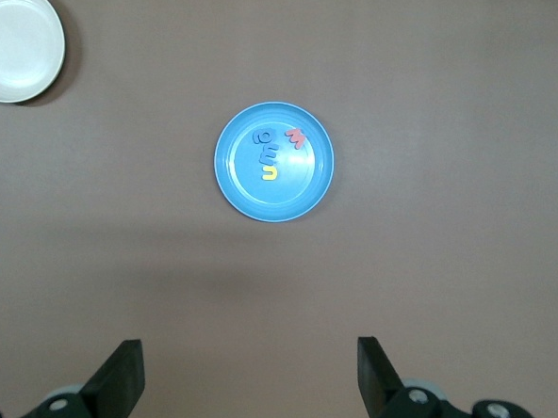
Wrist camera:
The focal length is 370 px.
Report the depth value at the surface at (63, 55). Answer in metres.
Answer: 0.610
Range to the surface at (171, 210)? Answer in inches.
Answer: 25.0
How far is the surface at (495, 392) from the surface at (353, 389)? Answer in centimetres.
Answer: 24.7
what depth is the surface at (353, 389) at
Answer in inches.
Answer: 25.3
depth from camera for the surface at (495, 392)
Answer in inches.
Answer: 25.0
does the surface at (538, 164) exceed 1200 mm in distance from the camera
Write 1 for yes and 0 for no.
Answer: 0
